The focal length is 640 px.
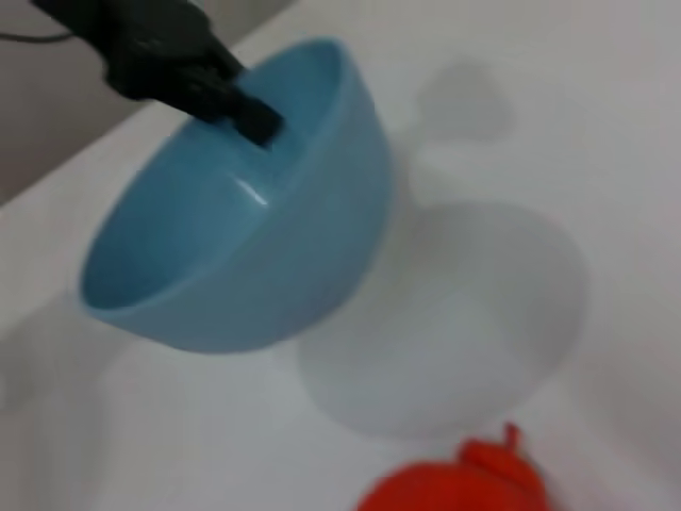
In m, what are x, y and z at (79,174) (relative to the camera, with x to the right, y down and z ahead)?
(-0.244, -0.075, 0.589)

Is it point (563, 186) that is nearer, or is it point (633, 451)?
point (633, 451)

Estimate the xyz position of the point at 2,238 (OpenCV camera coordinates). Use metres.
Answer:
(-0.300, -0.016, 0.566)

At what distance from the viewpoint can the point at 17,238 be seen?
555 millimetres

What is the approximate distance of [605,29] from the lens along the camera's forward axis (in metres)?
0.412

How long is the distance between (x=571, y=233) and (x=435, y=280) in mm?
70

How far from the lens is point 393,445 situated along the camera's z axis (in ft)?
0.919

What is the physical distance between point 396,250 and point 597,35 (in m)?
0.196

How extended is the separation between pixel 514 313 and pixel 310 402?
107 mm

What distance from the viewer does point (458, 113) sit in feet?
1.371

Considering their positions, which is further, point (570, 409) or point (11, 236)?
point (11, 236)

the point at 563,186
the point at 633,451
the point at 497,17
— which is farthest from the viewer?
the point at 497,17

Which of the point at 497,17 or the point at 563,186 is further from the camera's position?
the point at 497,17

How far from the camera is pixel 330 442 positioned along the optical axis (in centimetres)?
29.5

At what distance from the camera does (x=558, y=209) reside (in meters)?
0.330

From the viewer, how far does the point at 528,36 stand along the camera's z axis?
44.2 centimetres

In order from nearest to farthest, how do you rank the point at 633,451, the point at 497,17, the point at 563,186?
1. the point at 633,451
2. the point at 563,186
3. the point at 497,17

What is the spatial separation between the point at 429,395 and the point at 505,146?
164 mm

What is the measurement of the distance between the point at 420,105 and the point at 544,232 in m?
0.155

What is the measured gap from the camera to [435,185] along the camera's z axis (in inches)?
15.00

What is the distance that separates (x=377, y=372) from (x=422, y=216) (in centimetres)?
10.2

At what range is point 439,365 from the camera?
0.975ft

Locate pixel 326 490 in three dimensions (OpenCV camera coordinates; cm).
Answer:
(-0.9, 10.1, 28.0)
